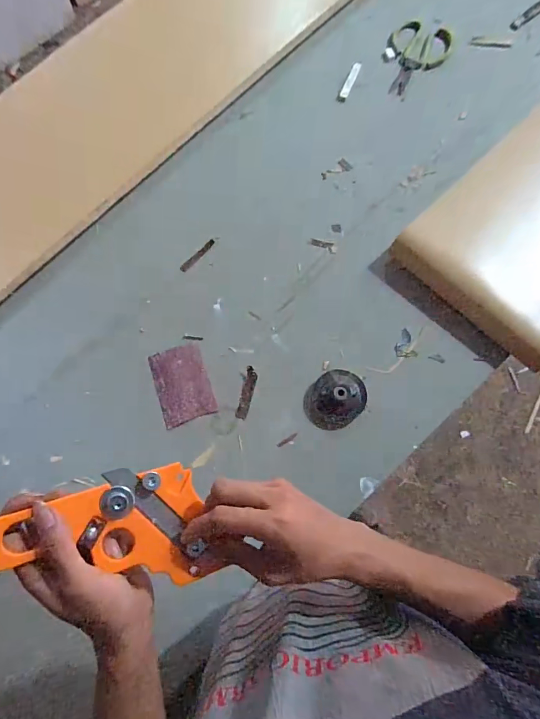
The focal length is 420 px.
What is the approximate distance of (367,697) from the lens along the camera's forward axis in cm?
23.5

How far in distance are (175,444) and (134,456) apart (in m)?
0.069

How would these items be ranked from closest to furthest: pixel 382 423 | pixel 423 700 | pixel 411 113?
1. pixel 423 700
2. pixel 382 423
3. pixel 411 113

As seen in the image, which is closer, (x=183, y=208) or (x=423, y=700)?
(x=423, y=700)

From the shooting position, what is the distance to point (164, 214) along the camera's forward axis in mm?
754

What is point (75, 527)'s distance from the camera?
279mm

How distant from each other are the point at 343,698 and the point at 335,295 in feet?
1.888

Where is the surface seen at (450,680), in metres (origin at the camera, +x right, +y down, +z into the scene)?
(0.106, 0.189, 0.224)

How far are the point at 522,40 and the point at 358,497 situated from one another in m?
0.901

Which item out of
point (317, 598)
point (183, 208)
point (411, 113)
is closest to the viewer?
point (317, 598)

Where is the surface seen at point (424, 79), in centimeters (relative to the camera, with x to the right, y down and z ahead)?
(28.5, -51.1, 87.0)

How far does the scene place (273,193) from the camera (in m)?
0.769

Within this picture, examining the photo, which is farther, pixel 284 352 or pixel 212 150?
pixel 212 150

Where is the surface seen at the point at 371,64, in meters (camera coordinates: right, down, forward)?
(0.188, -0.543, 0.876)

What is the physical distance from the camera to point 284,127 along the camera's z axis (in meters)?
0.804

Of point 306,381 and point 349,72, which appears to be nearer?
point 306,381

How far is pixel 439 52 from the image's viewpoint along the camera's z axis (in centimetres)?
88.9

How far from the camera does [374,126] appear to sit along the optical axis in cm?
84.2

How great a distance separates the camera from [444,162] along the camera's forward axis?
0.797 metres

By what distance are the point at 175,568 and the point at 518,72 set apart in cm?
101.3

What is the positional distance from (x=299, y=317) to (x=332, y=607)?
0.459m

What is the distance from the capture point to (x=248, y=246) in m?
0.747

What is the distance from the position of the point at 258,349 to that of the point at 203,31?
2.425ft
